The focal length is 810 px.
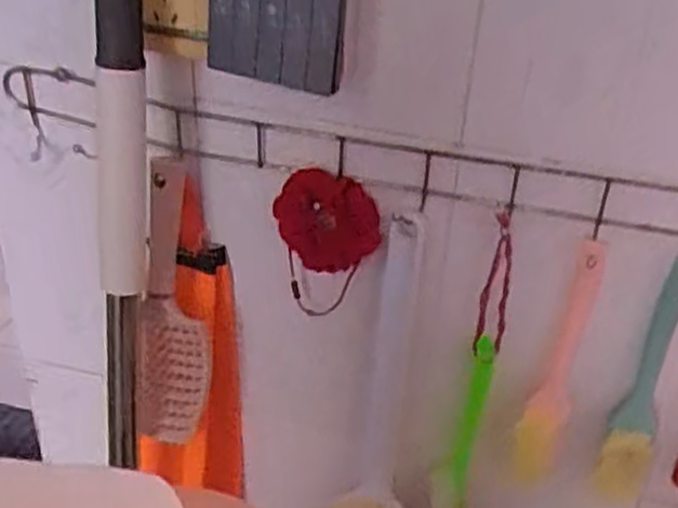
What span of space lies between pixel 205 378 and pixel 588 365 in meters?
0.30

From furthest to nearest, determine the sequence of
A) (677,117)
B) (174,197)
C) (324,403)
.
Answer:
(324,403) > (174,197) > (677,117)

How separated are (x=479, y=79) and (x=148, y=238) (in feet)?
0.95

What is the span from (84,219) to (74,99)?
0.10 metres

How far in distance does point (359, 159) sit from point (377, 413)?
0.24 meters

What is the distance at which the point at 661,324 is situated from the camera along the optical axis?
568 millimetres

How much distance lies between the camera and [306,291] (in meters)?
0.63

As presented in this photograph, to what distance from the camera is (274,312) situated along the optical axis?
655 mm

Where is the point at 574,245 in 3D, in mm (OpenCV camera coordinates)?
(165, -6, 556)

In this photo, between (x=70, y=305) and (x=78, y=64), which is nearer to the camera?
(x=78, y=64)

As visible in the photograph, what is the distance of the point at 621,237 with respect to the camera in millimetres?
544

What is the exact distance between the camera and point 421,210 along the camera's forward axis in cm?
57.8

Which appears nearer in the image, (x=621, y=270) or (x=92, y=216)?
(x=621, y=270)

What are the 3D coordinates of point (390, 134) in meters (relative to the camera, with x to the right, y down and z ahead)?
(0.036, -0.081, 0.553)

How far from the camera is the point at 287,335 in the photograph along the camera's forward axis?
26.30 inches

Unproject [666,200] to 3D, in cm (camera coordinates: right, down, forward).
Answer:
(21.7, -3.5, 52.2)

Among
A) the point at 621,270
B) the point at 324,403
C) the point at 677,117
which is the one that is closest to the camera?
the point at 677,117

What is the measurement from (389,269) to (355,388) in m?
0.14

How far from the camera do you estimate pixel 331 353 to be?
672 millimetres

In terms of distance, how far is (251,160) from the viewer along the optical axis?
1.970ft

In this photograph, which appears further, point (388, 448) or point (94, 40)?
point (388, 448)

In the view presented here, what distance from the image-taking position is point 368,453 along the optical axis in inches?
28.33

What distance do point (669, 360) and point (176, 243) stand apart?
388 millimetres
